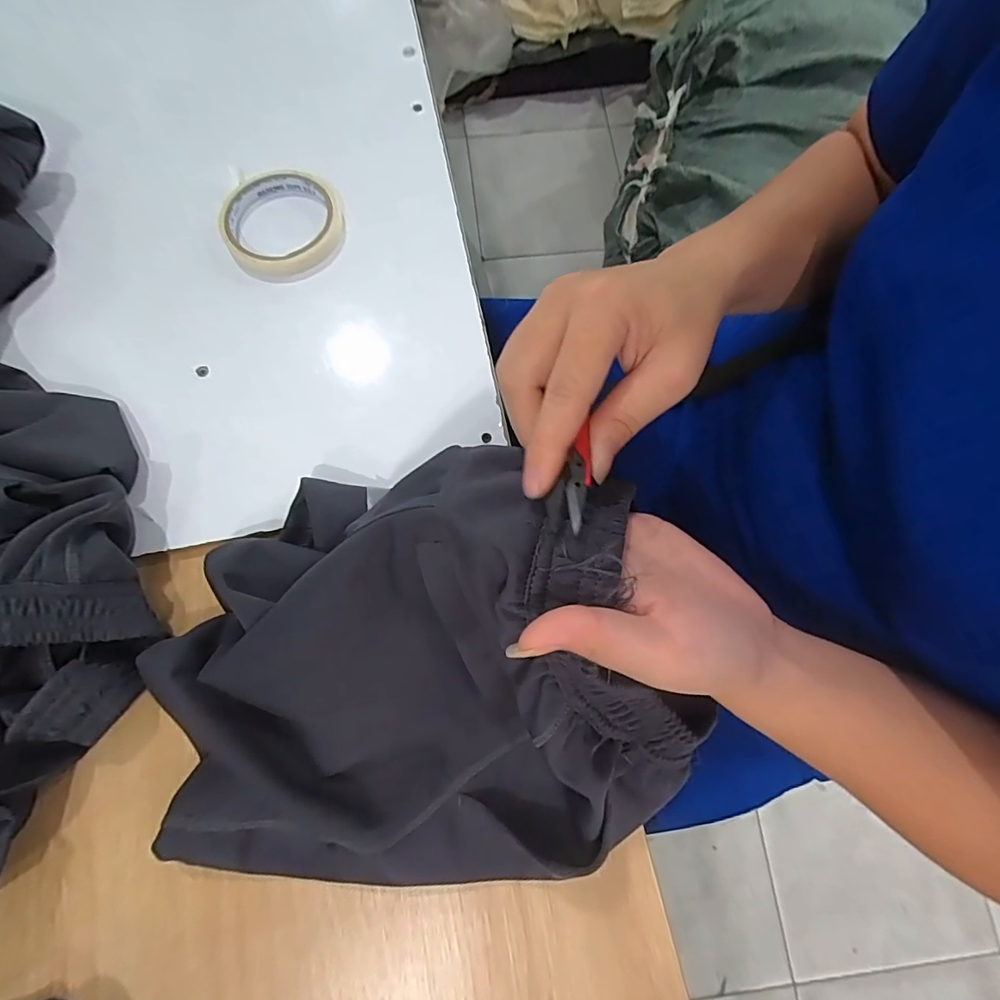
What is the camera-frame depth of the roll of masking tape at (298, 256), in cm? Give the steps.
Edge pixels: (219, 226), (346, 226)
Real span across the view ≈ 10.2 cm
Apparent span = 346 - 219 = 127 px
Focal length ≈ 500 px
Depth = focal length × real span / apparent span = 500 × 10.2 / 127 = 40.2 cm
